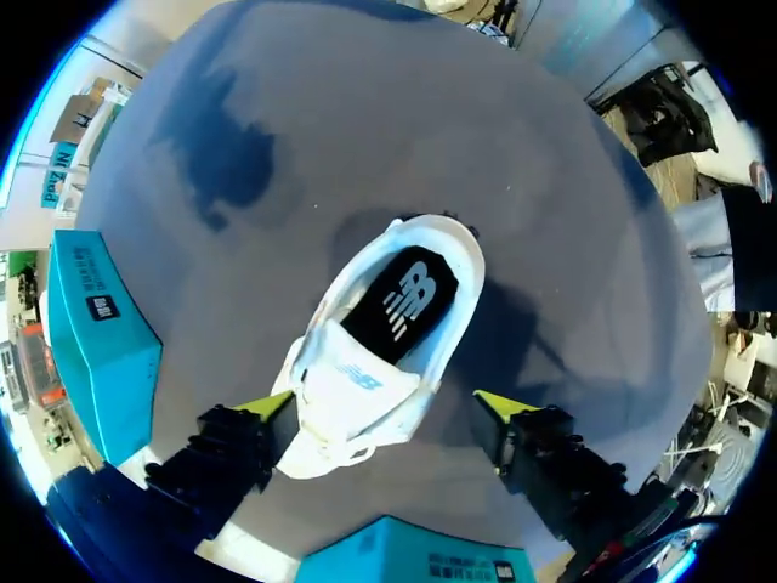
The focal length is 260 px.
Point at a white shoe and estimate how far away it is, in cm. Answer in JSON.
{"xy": [368, 363], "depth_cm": 14.0}
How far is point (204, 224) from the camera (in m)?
0.246
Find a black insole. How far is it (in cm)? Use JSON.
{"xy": [408, 298], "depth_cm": 19.6}
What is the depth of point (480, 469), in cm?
25.3
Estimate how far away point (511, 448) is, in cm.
6.8
